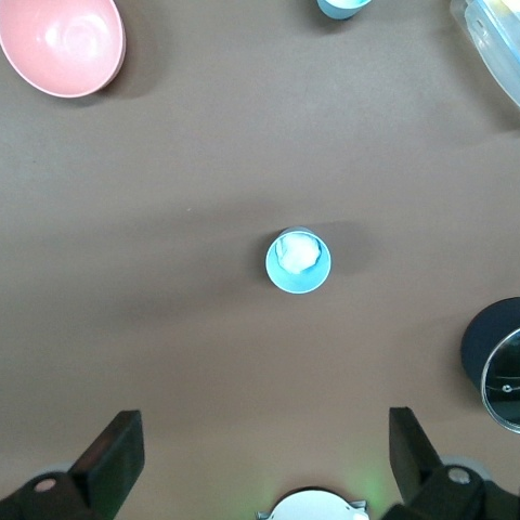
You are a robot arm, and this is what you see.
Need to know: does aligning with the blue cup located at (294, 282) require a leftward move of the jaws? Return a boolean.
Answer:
False
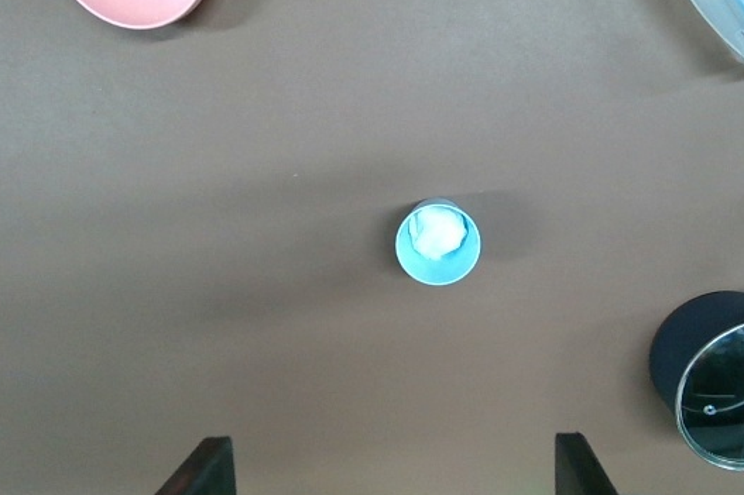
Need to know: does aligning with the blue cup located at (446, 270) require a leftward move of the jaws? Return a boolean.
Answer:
False
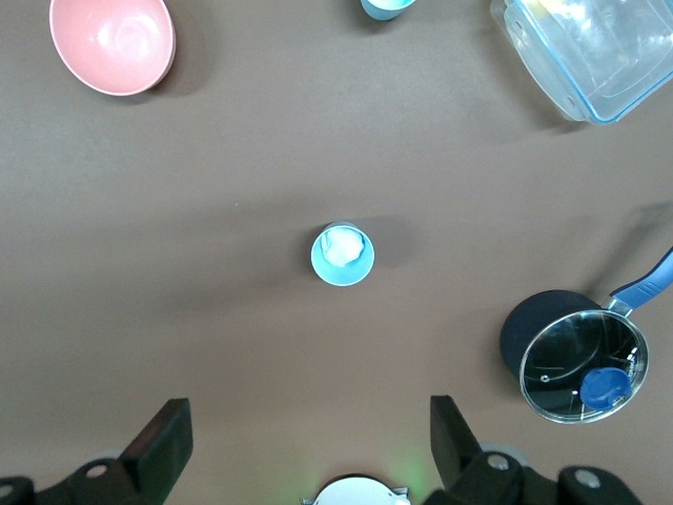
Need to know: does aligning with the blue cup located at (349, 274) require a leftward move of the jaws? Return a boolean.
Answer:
False
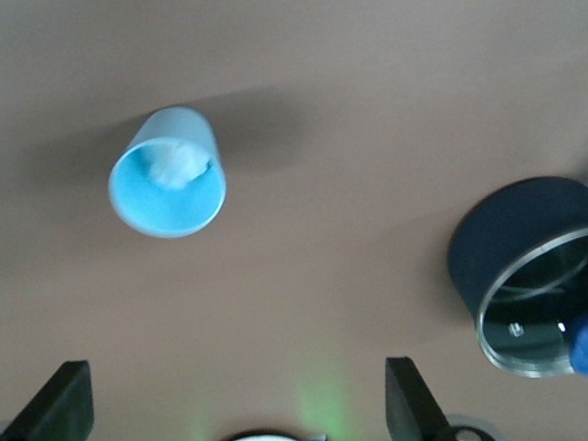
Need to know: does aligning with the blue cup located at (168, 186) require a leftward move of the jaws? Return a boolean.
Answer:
True
